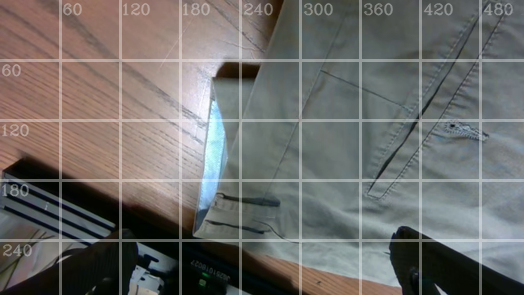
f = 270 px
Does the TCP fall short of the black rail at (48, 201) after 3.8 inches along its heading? yes
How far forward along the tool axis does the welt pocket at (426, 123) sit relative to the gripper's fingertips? around 4.2 inches
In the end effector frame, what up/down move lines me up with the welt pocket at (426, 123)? up 0.2 inches
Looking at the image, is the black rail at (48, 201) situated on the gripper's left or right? left
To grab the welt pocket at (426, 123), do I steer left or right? right
